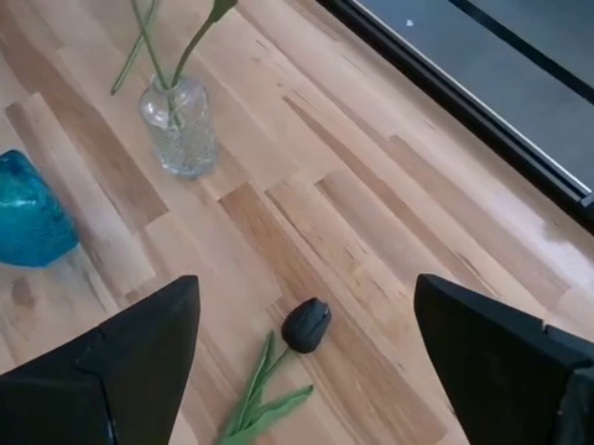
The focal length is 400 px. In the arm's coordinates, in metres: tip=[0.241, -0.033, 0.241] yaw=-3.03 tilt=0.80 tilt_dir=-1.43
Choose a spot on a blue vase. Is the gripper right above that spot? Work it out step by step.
Blue vase: at (12, 221)
Spot straight below the gripper: (295, 375)
Offset right in the picture ≈ -0.215 m
Offset up in the picture ≈ 0.103 m
Picture right, in the arm's axes = (cos(yaw), sin(yaw)) = (cos(-3.03), sin(-3.03)) = (-0.994, -0.111)
Picture up, in the arm's axes = (-sin(yaw), cos(yaw)) = (0.111, -0.994)
Move = offset right × picture right + offset up × picture up = -0.215 × (-0.994, -0.111) + 0.103 × (0.111, -0.994) = (0.225, -0.079) m
New position = tip + move = (0.241, -0.033) + (0.225, -0.079) = (0.466, -0.112) m
Distance to move = √(0.225² + (-0.079)²) = 0.238 m
Lined up (within 0.02 m)? 0.238 ≥ 0.02, so no
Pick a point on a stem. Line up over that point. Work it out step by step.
Stem: at (208, 22)
Spot straight below the gripper: (295, 375)
Offset right in the picture ≈ -0.058 m
Offset up in the picture ≈ 0.215 m
Picture right, in the arm's axes = (cos(yaw), sin(yaw)) = (cos(-3.03), sin(-3.03)) = (-0.994, -0.111)
Picture up, in the arm's axes = (-sin(yaw), cos(yaw)) = (0.111, -0.994)
Move = offset right × picture right + offset up × picture up = -0.058 × (-0.994, -0.111) + 0.215 × (0.111, -0.994) = (0.082, -0.207) m
New position = tip + move = (0.241, -0.033) + (0.082, -0.207) = (0.323, -0.240) m
Distance to move = √(0.082² + (-0.207)²) = 0.223 m
Lined up to begin with (within 0.02 m)? 0.223 ≥ 0.02, so no
